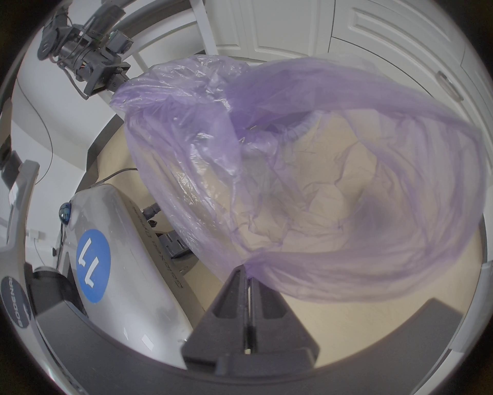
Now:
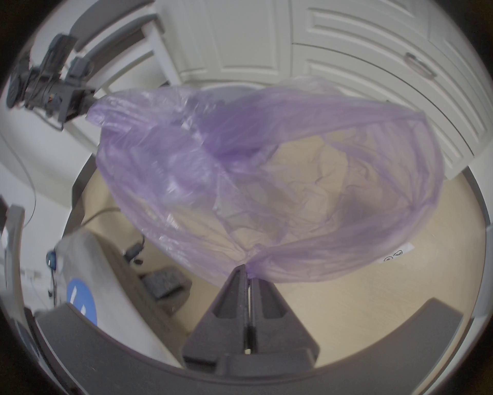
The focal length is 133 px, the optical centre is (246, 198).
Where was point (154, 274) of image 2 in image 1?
[169, 234]
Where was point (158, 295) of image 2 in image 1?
[173, 254]
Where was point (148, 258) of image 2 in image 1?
[161, 221]
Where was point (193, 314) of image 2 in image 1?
[198, 278]
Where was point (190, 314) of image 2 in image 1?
[195, 279]
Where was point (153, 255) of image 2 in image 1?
[166, 219]
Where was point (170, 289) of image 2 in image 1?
[184, 248]
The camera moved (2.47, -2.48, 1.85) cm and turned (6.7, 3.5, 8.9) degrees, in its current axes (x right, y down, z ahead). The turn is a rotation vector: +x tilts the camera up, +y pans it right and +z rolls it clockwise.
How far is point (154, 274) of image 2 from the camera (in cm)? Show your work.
Same point in image 1: (169, 234)
Lens distortion: too large to triangulate
Estimated depth ≈ 20.3 cm
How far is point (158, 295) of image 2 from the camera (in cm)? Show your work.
Same point in image 1: (173, 254)
Lens distortion: too large to triangulate
Estimated depth ≈ 17.2 cm
